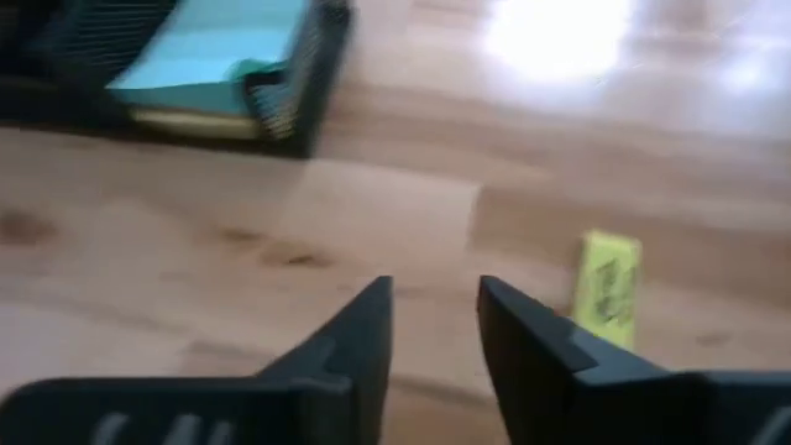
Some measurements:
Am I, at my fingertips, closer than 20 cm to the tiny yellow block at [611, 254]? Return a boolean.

True

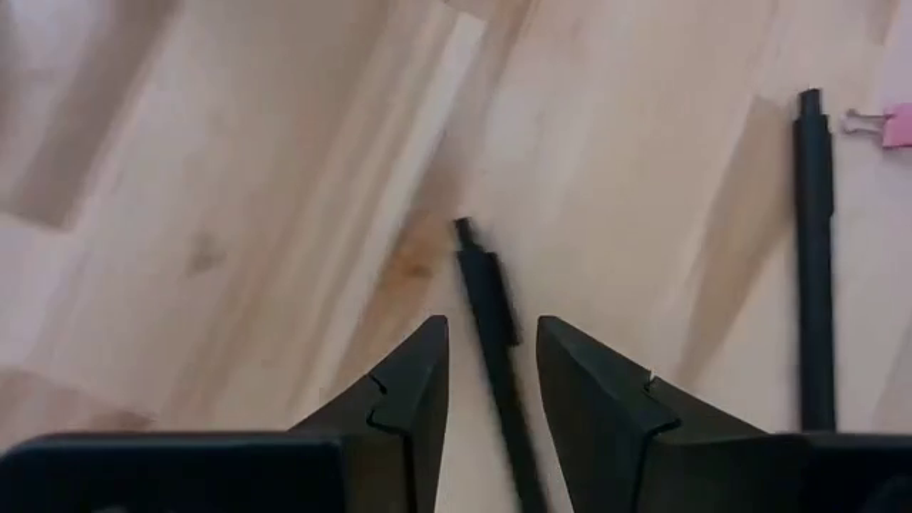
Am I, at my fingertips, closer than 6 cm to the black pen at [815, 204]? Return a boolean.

False

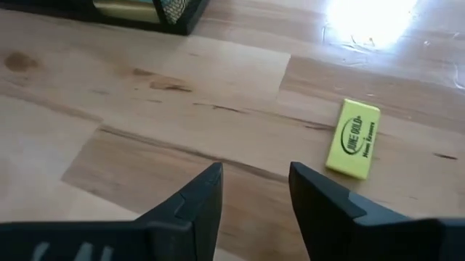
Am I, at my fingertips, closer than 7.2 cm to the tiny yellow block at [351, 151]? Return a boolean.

True

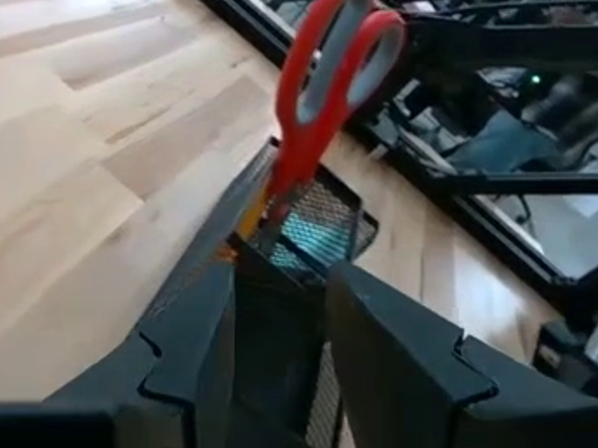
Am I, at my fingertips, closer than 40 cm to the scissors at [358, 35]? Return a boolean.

True

